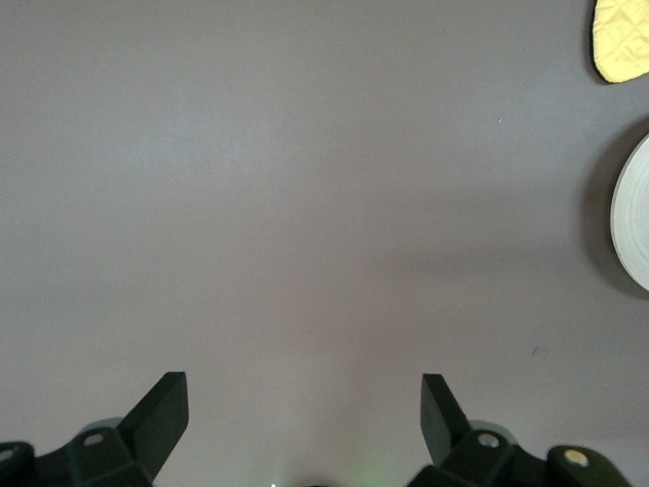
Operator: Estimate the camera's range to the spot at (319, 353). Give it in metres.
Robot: 0.660 metres, roughly.
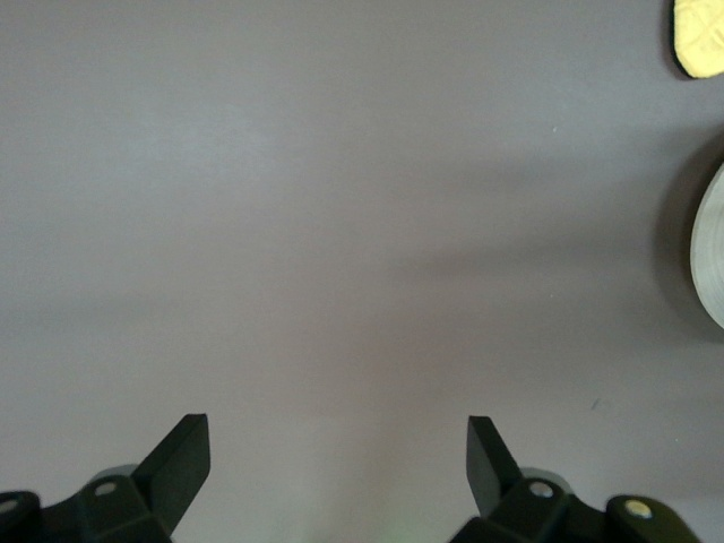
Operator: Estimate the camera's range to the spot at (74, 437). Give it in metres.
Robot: 0.609 metres, roughly.
